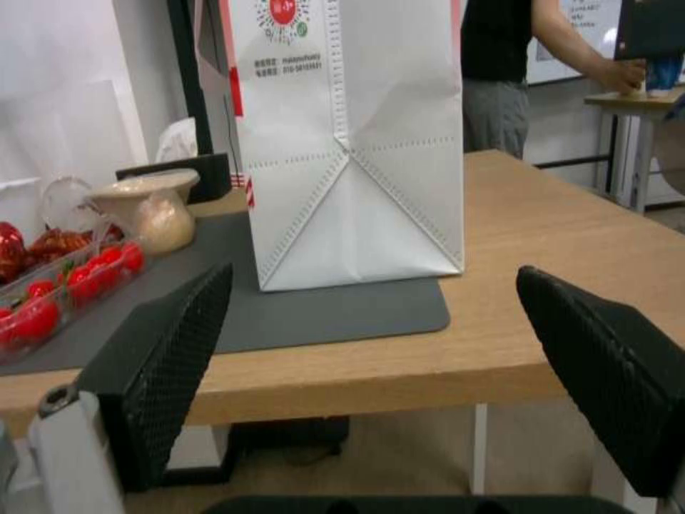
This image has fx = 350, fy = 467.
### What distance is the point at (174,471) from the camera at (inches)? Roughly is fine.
45 inches

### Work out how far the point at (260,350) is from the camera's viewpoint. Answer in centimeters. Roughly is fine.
25 centimeters

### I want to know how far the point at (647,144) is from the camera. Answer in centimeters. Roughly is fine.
108 centimeters

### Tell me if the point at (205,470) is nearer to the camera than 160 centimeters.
yes

